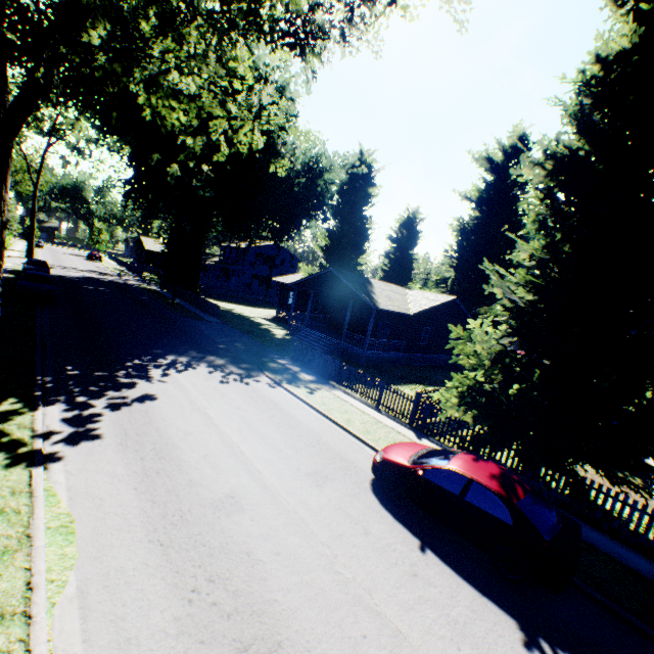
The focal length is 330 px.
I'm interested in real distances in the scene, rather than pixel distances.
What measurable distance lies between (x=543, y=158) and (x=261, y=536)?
1361cm

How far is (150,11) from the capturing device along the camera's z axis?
1072 cm

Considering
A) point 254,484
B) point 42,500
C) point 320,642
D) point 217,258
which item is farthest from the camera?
point 217,258

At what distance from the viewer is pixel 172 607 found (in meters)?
4.94

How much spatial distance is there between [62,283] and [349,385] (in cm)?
3017

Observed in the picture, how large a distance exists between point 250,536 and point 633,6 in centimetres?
1734

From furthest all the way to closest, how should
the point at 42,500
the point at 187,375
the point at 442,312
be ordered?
the point at 442,312 → the point at 187,375 → the point at 42,500

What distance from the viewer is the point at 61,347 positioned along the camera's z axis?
14477mm

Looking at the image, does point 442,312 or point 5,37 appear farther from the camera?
point 442,312

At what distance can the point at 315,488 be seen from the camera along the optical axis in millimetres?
8531

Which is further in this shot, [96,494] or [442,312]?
[442,312]

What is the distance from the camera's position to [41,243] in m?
62.8

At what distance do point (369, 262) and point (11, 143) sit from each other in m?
35.9

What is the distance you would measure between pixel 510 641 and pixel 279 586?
4060 mm

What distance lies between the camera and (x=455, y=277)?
3538 cm

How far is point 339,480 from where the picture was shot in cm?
915

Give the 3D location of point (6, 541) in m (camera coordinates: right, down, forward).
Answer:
(-5.16, 3.45, 5.27)

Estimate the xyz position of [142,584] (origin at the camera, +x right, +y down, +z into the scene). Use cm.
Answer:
(-293, 408, 519)

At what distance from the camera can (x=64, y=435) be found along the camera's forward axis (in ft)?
27.7

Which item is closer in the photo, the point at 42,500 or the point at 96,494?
the point at 42,500

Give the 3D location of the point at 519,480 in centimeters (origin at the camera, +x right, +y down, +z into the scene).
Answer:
(465, 371, 789)

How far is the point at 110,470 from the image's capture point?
7.55m

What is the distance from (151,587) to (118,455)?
12.9ft
